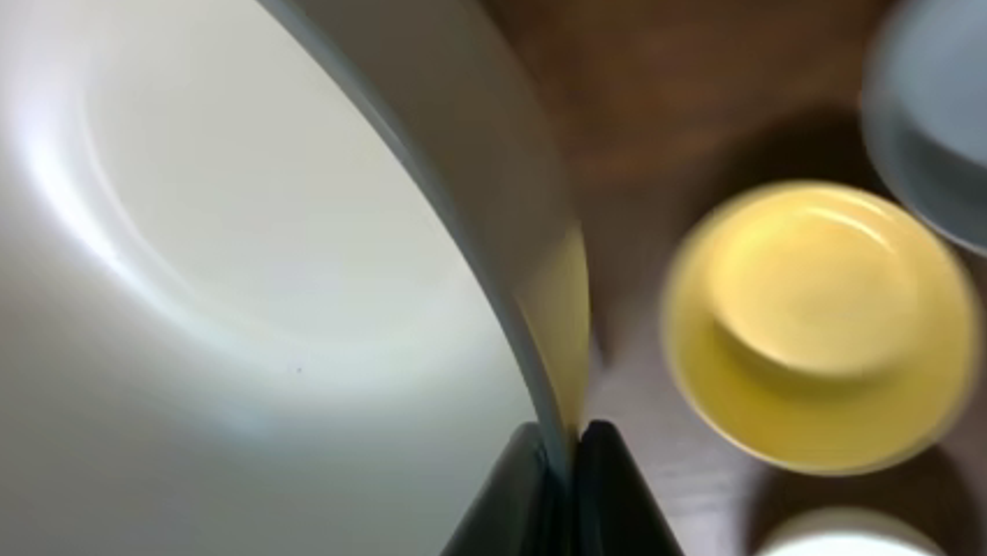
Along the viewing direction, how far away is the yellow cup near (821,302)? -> 343 millimetres.
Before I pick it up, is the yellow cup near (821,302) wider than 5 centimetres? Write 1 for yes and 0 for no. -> 1
